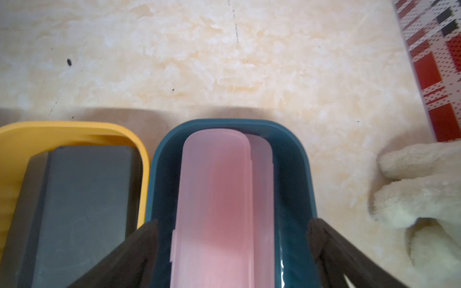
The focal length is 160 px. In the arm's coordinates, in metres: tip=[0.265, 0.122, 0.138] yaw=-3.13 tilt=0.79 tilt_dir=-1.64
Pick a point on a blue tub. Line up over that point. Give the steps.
Blue tub: pixel (224, 123)
Where the gripper would land: (227, 215)
Offset right in the picture ~ -0.008 m
Offset up in the picture ~ 0.097 m
Picture right, in the arm's axes = (cos(yaw), sin(yaw)) = (cos(-3.13), sin(-3.13)) = (-1.000, -0.012)
Picture up, in the arm's axes = (-sin(yaw), cos(yaw)) = (0.012, -1.000)
Move = offset right * picture right + offset up * picture up = -0.008 * (-1.000, -0.012) + 0.097 * (0.012, -1.000) = (0.009, -0.097) m
New position = tip + move = (0.265, 0.122) + (0.009, -0.097) = (0.274, 0.025) m
Length of the move = sqrt(0.009**2 + (-0.097)**2) = 0.097 m
Lined up before the move (within 0.02 m)? 0.097 >= 0.02, so no
